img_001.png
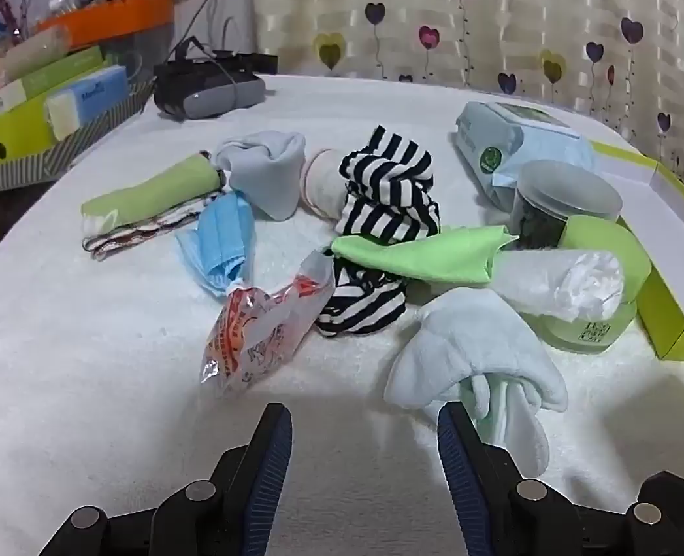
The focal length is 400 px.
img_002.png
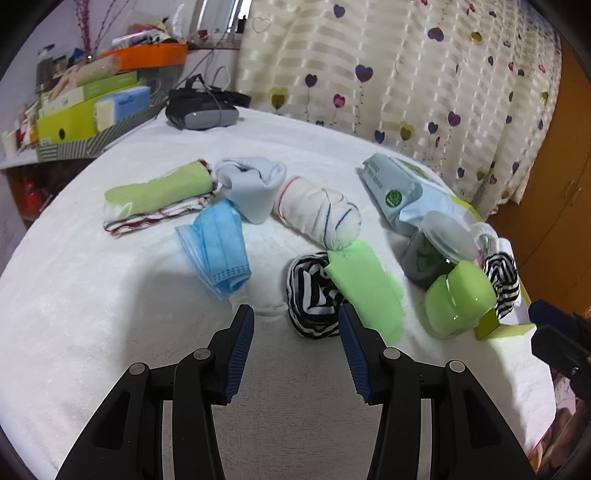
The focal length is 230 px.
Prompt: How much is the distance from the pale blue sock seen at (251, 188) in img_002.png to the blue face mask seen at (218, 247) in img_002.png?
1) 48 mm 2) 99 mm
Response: 1) 48 mm

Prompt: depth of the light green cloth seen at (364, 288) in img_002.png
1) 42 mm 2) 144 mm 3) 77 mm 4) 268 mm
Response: 2) 144 mm

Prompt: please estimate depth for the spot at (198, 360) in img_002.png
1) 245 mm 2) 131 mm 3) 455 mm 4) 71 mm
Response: 4) 71 mm

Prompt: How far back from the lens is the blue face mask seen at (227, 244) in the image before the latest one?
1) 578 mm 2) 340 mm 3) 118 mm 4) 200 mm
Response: 4) 200 mm

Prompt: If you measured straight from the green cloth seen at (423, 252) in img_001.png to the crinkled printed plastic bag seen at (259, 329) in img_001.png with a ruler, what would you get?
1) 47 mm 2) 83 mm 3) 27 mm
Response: 2) 83 mm

